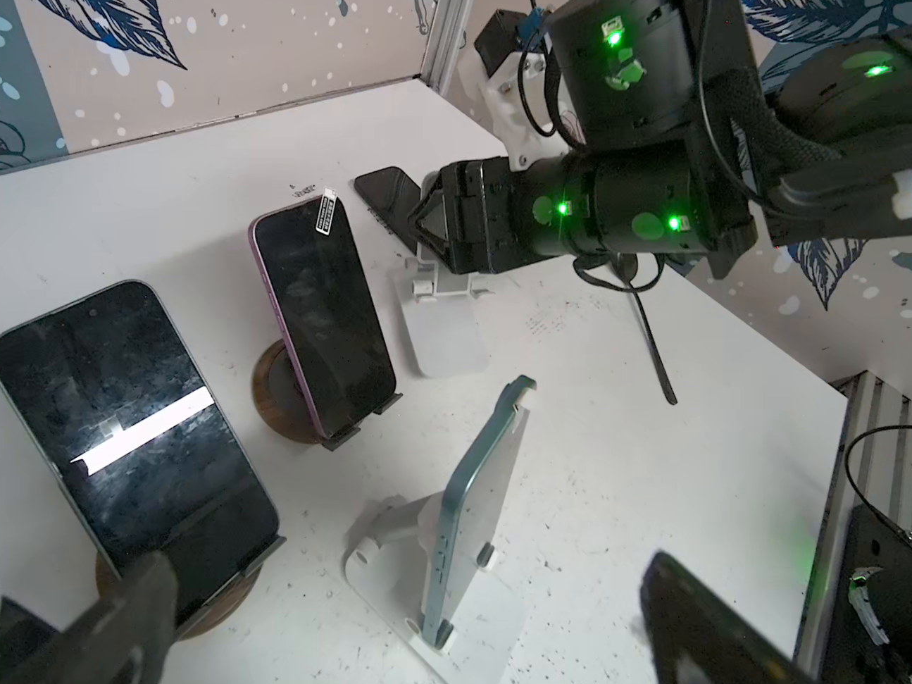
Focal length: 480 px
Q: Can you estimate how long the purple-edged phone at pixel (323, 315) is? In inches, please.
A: 5.7 in
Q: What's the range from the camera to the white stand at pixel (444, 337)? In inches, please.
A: 17.6 in
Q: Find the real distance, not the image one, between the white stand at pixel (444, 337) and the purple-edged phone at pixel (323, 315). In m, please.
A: 0.161 m
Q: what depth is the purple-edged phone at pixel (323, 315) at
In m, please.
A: 0.315 m
